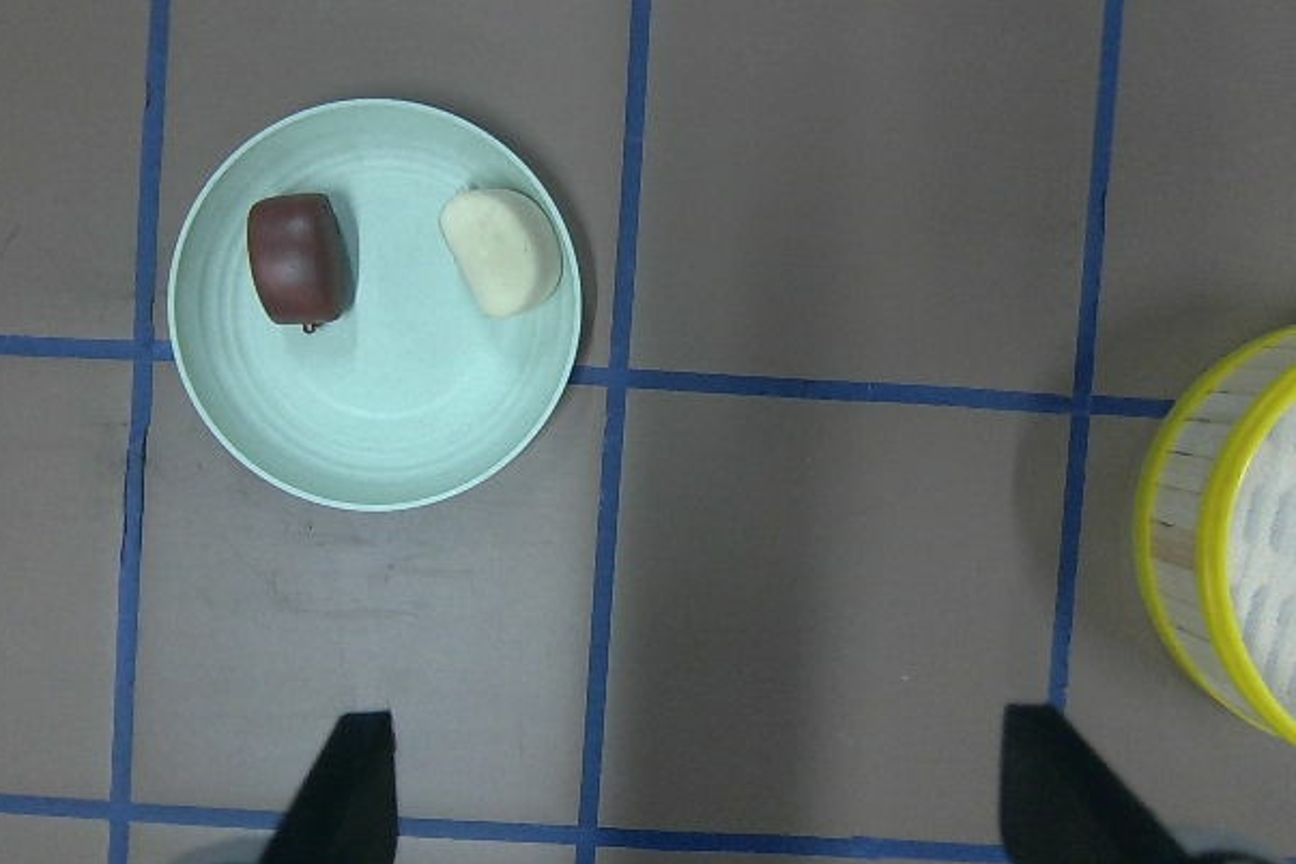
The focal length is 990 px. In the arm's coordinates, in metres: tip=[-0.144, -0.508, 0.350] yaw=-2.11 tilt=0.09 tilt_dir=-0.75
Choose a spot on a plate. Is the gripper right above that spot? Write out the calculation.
Plate: pixel (375, 426)
Going straight down, the gripper lands at: (626, 473)
Error right in the picture ≈ -0.129 m
Error up in the picture ≈ 0.027 m
Picture right, in the arm's axes = (cos(yaw), sin(yaw)) = (cos(-2.11), sin(-2.11)) = (-0.513, -0.858)
Picture up, in the arm's axes = (-sin(yaw), cos(yaw)) = (0.858, -0.513)
Move = error right × picture right + error up × picture up = -0.129 × (-0.513, -0.858) + 0.027 × (0.858, -0.513) = (0.089, 0.097) m
New position = tip + move = (-0.144, -0.508) + (0.089, 0.097) = (-0.055, -0.411) m
Length of the move = √(0.089² + 0.097²) = 0.132 m
Lined up (within 0.02 m)? 0.132 ≥ 0.02, so no
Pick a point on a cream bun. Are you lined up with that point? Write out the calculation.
Cream bun: pixel (501, 252)
Going straight down, the gripper lands at: (626, 473)
Error right in the picture ≈ -0.059 m
Error up in the picture ≈ 0.110 m
Picture right, in the arm's axes = (cos(yaw), sin(yaw)) = (cos(-2.11), sin(-2.11)) = (-0.513, -0.858)
Picture up, in the arm's axes = (-sin(yaw), cos(yaw)) = (0.858, -0.513)
Move = error right × picture right + error up × picture up = -0.059 × (-0.513, -0.858) + 0.110 × (0.858, -0.513) = (0.125, -0.006) m
New position = tip + move = (-0.144, -0.508) + (0.125, -0.006) = (-0.019, -0.514) m
Length of the move = √(0.125² + (-0.006)²) = 0.125 m
Lined up (within 0.02 m)? 0.125 ≥ 0.02, so no
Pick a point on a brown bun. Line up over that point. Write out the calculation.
Brown bun: pixel (301, 256)
Going straight down, the gripper lands at: (626, 473)
Error right in the picture ≈ -0.153 m
Error up in the picture ≈ 0.109 m
Picture right, in the arm's axes = (cos(yaw), sin(yaw)) = (cos(-2.11), sin(-2.11)) = (-0.513, -0.858)
Picture up, in the arm's axes = (-sin(yaw), cos(yaw)) = (0.858, -0.513)
Move = error right × picture right + error up × picture up = -0.153 × (-0.513, -0.858) + 0.109 × (0.858, -0.513) = (0.172, 0.075) m
New position = tip + move = (-0.144, -0.508) + (0.172, 0.075) = (0.028, -0.433) m
Length of the move = √(0.172² + 0.075²) = 0.188 m
Lined up before moving (within 0.02 m)? 0.188 ≥ 0.02, so no
